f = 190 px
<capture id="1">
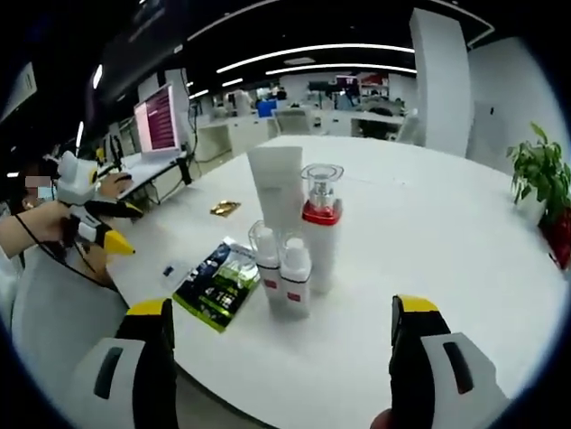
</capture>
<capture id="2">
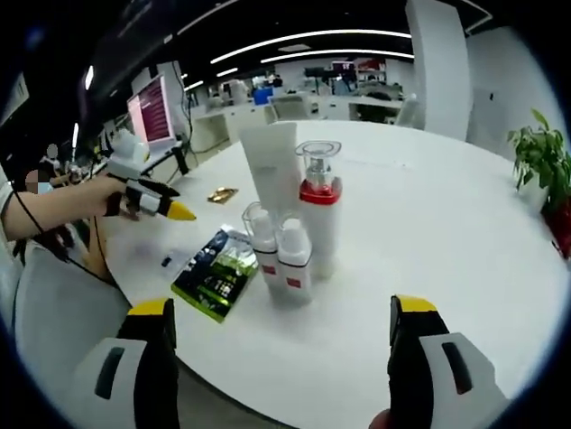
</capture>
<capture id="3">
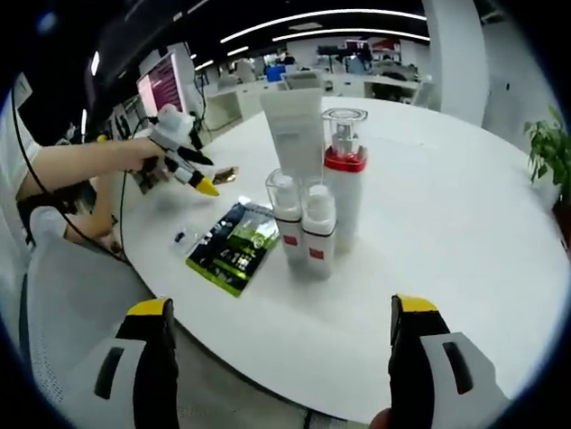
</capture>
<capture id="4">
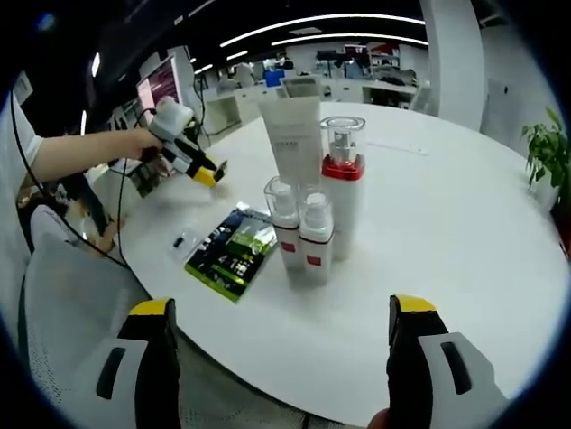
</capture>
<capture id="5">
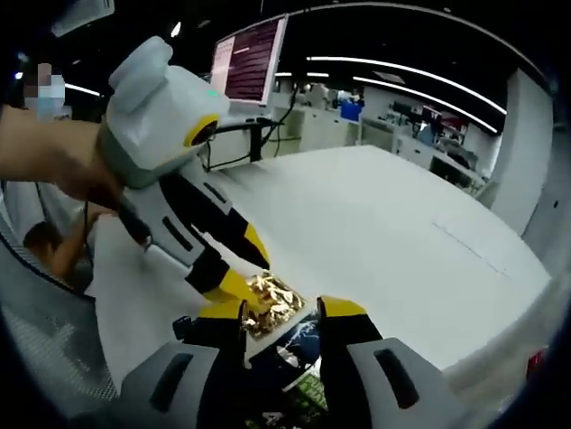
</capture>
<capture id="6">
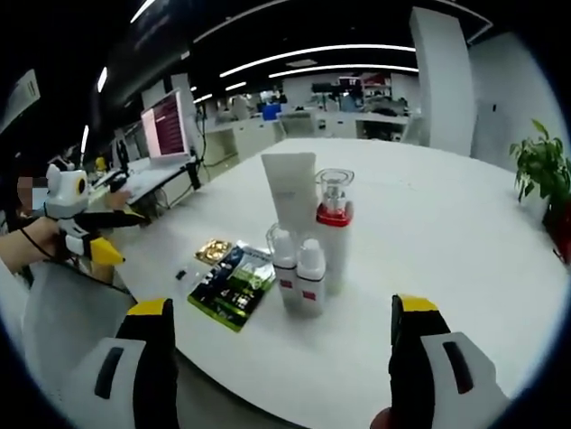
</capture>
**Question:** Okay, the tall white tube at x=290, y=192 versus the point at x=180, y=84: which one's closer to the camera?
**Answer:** The tall white tube at x=290, y=192 is in front.

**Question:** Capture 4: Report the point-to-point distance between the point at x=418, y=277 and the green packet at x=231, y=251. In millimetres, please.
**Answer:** It's about 267 millimetres.

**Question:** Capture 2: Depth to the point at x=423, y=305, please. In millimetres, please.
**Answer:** Depth: 75 millimetres.

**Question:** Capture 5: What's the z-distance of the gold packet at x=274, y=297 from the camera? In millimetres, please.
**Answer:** The depth is 187 millimetres.

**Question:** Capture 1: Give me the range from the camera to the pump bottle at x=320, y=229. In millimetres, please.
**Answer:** Maybe 187 millimetres.

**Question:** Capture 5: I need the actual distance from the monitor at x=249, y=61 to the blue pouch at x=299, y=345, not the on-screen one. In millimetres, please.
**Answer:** roughly 531 millimetres

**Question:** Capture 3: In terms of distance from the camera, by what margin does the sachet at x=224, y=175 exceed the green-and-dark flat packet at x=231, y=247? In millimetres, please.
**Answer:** Roughly 173 millimetres farther from the camera.

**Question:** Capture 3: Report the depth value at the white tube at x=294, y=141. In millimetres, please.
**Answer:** The depth is 179 millimetres.

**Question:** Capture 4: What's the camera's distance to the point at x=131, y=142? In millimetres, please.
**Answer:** I'd estimate 257 millimetres.

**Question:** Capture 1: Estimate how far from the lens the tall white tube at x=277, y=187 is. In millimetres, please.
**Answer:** Close to 202 millimetres.

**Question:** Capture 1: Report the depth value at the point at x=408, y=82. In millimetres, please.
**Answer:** Roughly 3522 millimetres.

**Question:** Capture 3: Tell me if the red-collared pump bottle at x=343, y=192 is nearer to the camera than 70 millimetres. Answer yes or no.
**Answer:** No.

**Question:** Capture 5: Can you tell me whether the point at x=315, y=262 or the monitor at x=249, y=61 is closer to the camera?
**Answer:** Looks like the point at x=315, y=262.

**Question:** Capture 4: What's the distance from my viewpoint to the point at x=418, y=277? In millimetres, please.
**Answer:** It's roughly 193 millimetres from the lens.

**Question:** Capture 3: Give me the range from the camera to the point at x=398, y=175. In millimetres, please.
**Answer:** It's roughly 333 millimetres from the lens.

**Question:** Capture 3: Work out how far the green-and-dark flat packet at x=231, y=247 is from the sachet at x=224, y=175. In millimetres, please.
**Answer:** Close to 236 millimetres.

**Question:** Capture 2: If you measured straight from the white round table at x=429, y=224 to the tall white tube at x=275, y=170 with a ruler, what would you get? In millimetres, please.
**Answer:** approx 299 millimetres

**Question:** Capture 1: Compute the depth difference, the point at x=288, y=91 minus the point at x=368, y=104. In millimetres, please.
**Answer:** Just about 1751 millimetres.

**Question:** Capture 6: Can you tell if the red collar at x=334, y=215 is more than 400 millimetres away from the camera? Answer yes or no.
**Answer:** No.

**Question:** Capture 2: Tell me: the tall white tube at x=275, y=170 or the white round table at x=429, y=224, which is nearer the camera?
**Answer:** The tall white tube, it seems.

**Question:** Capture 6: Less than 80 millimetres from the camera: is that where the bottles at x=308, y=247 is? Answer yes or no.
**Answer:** No.

